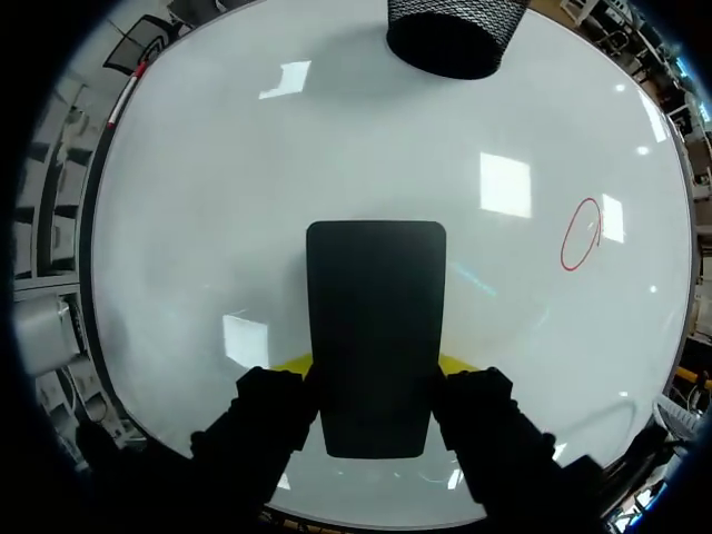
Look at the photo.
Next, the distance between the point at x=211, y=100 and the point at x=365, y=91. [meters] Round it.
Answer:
0.13 m
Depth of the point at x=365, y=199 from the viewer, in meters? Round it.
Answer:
0.11 m
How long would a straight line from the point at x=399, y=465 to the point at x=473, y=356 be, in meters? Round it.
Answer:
0.10 m
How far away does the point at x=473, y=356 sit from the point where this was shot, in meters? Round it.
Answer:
0.11 m
